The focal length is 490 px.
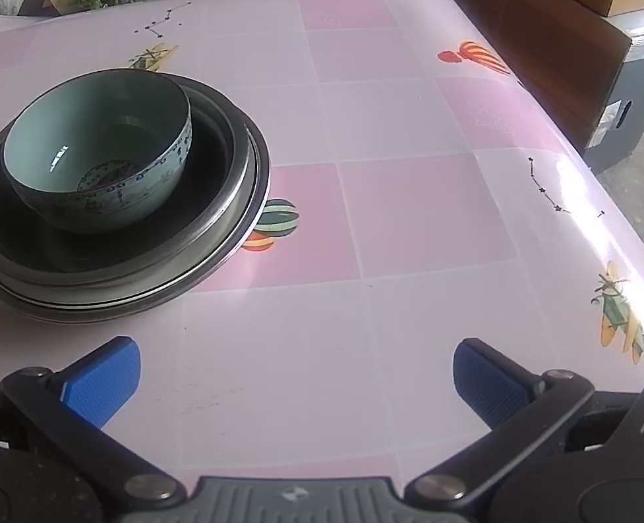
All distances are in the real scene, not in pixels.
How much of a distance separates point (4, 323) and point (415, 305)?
242 millimetres

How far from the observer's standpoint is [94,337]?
25.0cm

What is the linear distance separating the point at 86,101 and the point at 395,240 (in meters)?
0.217

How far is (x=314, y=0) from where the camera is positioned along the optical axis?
499 millimetres

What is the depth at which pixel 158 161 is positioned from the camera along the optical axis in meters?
0.234

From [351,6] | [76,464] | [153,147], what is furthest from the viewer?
[351,6]

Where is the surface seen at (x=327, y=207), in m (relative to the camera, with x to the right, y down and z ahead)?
(0.003, -0.035, 0.315)

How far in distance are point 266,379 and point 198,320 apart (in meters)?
0.051

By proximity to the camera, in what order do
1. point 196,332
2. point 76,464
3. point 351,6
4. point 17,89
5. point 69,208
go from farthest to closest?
point 351,6 → point 17,89 → point 196,332 → point 69,208 → point 76,464

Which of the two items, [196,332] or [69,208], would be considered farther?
[196,332]

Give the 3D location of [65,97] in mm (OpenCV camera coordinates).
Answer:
(-165, -104, 275)

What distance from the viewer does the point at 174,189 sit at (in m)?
0.265

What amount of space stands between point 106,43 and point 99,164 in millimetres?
232

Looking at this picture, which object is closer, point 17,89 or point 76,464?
point 76,464

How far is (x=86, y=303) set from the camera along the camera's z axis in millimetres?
219

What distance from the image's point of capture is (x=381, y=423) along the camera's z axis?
0.231 meters

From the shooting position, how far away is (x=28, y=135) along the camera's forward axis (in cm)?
25.7

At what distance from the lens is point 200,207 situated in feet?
0.856

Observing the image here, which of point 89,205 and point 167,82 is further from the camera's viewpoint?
point 167,82

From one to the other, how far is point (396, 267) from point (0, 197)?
0.785ft

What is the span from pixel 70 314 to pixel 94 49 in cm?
33.9

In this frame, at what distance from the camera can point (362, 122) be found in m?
0.367

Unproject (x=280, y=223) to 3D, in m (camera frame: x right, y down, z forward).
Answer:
(-0.026, -0.024, 0.305)
